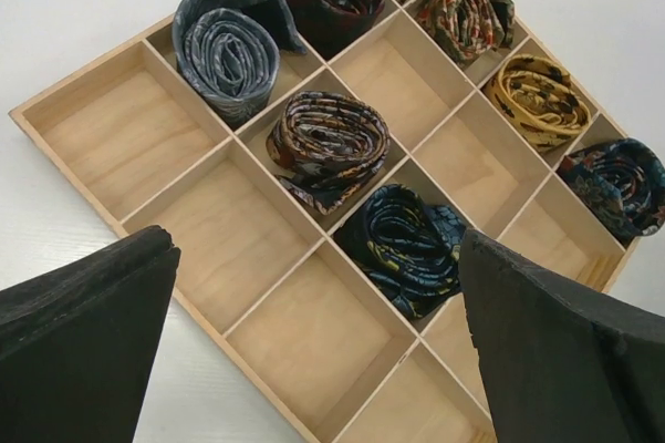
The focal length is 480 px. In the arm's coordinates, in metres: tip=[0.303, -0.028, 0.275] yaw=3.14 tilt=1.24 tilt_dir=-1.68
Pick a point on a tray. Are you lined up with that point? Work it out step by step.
Tray: at (131, 140)
Spot straight below the gripper: (231, 306)
Gap right in the image ≈ -0.093 m
Gap up in the image ≈ 0.129 m
Image right, in the arm's axes = (cos(yaw), sin(yaw)) = (cos(3.14), sin(3.14)) = (-1.000, 0.002)
Image up, in the arm's axes = (-sin(yaw), cos(yaw)) = (-0.002, -1.000)
Move = gap right × image right + gap up × image up = -0.093 × (-1.000, 0.002) + 0.129 × (-0.002, -1.000) = (0.093, -0.129) m
New position = tip + move = (0.303, -0.028) + (0.093, -0.129) = (0.396, -0.157) m
Length of the move = √(0.093² + (-0.129)²) = 0.159 m
Lined up (within 0.02 m)? 0.159 ≥ 0.02, so no
